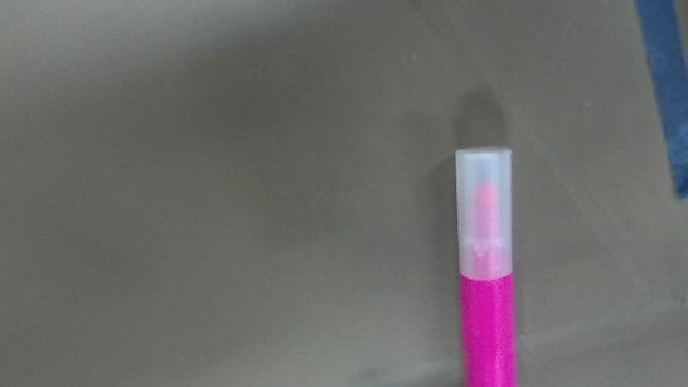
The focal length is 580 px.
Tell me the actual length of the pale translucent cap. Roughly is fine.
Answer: ~4 centimetres
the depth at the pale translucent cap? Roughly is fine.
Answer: ~18 centimetres
